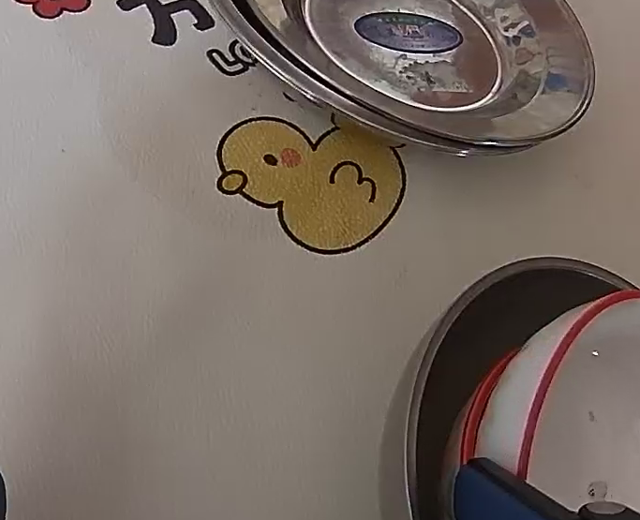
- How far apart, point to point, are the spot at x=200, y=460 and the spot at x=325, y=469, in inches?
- My estimate is 1.5 inches.
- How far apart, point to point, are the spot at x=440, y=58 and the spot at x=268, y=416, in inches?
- My estimate is 6.8 inches.
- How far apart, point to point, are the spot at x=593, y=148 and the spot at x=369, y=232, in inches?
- My estimate is 5.6 inches.
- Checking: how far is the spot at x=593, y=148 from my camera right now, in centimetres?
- The camera is 31.5 centimetres from the spot at x=593, y=148.
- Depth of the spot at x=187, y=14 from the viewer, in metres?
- Somewhere near 0.265 metres.
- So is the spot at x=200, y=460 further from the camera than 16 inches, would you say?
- no
